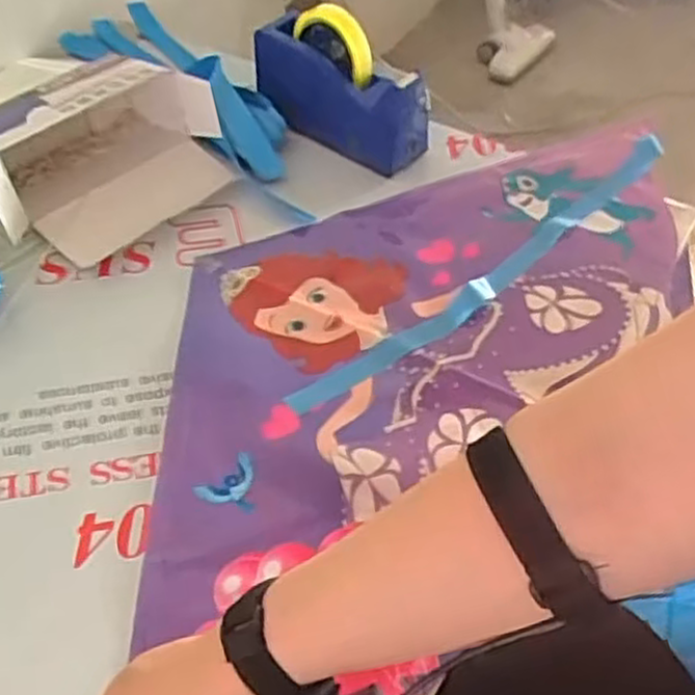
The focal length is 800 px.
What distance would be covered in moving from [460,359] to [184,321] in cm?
25.3

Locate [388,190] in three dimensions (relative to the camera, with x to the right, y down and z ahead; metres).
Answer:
(0.042, -0.161, 0.862)

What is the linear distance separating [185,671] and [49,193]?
607 millimetres

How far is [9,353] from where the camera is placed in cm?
70.5

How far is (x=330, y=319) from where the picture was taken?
0.728 metres

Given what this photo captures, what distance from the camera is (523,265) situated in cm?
78.3

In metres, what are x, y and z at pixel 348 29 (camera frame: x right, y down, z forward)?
(0.001, -0.311, 0.830)

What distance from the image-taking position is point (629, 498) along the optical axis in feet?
1.014

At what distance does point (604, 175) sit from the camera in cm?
87.5

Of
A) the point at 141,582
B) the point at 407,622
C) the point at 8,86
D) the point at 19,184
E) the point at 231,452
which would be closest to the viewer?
the point at 407,622

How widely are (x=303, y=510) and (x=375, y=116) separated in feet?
1.420

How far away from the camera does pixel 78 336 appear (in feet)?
2.372

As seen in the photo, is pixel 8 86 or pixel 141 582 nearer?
pixel 141 582

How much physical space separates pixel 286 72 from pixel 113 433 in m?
0.443

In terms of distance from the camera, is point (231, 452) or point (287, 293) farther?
point (287, 293)

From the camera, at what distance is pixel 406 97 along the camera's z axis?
827 mm

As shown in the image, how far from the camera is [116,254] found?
2.515 ft

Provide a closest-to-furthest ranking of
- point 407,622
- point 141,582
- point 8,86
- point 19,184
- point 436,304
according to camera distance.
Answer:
point 407,622 < point 141,582 < point 436,304 < point 19,184 < point 8,86

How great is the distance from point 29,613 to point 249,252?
39.9 centimetres

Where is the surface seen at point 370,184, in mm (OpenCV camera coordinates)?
(24, -170, 872)

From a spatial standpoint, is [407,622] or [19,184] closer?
[407,622]

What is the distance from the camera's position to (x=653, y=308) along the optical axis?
0.735m

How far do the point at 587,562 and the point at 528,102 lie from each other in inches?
59.79
